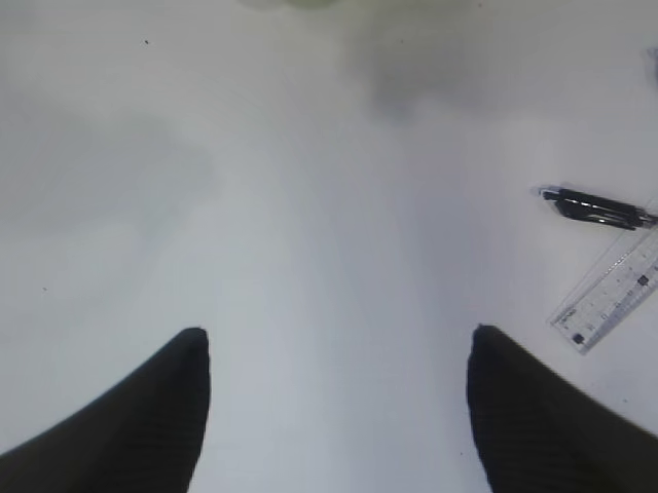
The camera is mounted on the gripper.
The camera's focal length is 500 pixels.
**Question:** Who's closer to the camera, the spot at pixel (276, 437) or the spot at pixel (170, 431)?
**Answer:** the spot at pixel (170, 431)

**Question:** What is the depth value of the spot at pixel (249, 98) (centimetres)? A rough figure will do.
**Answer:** 30 cm

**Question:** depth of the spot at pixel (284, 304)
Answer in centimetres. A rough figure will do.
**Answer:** 31 cm

